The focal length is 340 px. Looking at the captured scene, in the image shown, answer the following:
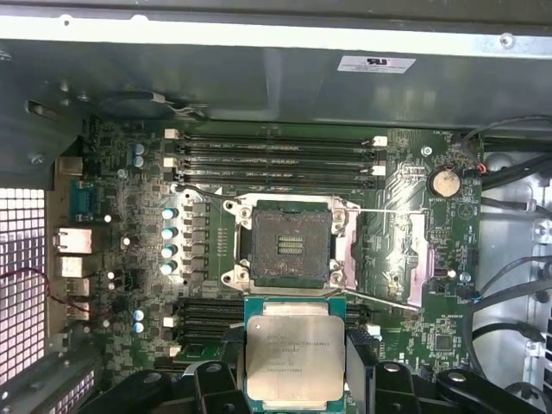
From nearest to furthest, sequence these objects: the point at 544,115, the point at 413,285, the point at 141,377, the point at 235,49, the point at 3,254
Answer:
the point at 141,377 < the point at 235,49 < the point at 3,254 < the point at 544,115 < the point at 413,285

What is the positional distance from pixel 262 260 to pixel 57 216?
14.7 cm

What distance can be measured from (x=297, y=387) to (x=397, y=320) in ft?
0.477

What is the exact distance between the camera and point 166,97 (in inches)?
8.44

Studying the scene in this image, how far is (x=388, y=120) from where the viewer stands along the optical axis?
0.805 ft

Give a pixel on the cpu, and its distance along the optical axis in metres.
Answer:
(295,354), 0.144 metres

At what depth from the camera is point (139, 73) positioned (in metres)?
0.176

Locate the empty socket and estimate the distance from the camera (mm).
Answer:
(288, 245), 258 mm

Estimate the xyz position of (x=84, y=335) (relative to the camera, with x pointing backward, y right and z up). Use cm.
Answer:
(-25.7, -14.6, -9.5)

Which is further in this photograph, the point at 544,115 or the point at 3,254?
the point at 544,115

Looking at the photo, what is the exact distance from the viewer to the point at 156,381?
3.84 inches

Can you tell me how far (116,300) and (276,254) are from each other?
127 mm

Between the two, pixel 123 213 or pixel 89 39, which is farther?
pixel 123 213

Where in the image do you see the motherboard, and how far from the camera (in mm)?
(406, 202), 259 mm

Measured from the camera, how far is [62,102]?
0.638 ft

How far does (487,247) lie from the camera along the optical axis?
274 millimetres

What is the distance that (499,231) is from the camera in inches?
10.80

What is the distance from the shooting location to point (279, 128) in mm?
256

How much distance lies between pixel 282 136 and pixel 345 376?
0.557 feet

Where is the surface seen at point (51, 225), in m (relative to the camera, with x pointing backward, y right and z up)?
(-0.229, -0.152, -0.010)
